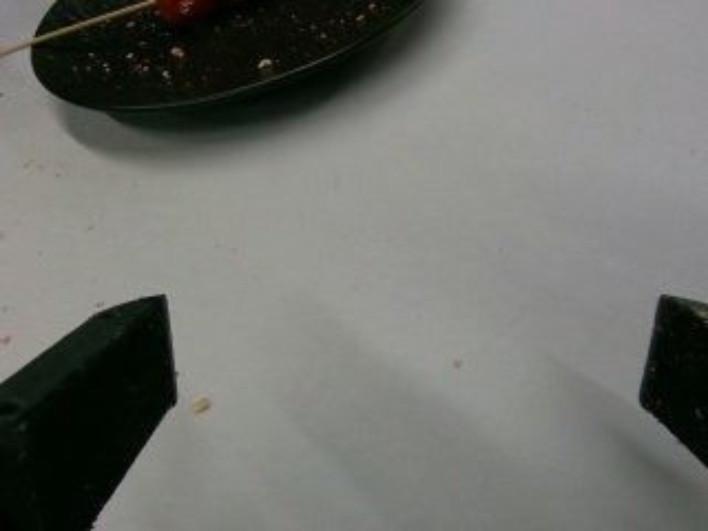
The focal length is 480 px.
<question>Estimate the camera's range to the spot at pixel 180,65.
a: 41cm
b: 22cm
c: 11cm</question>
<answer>b</answer>
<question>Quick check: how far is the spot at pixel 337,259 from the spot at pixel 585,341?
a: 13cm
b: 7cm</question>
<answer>b</answer>
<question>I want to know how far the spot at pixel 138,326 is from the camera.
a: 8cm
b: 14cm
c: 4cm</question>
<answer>a</answer>
